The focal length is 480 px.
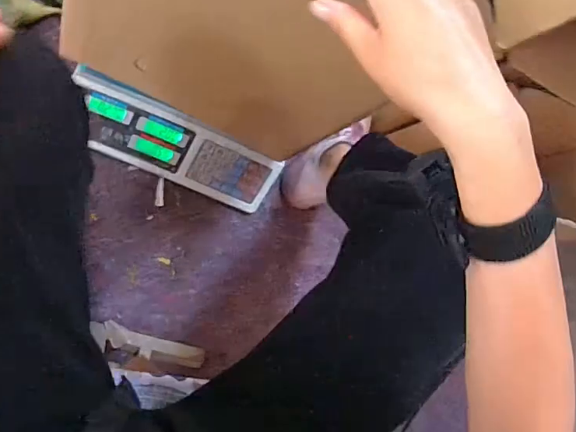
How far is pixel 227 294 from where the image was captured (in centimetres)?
71.9

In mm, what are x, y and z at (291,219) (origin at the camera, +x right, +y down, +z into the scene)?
(6, 5, 760)

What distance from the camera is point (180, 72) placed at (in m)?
0.538

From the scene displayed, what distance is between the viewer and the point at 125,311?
656mm

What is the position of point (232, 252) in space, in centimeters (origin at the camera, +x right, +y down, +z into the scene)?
(-8.4, 5.5, 72.3)

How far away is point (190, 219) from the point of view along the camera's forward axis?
2.309ft

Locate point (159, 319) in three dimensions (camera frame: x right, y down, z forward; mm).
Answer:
(-188, 153, 677)

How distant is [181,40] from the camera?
0.474 meters

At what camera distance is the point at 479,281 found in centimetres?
24.8

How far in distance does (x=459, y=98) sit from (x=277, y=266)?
0.562 meters

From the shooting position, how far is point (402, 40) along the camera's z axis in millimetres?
226

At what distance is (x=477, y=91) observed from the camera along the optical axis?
0.217m

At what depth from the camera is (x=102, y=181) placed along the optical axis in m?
0.653
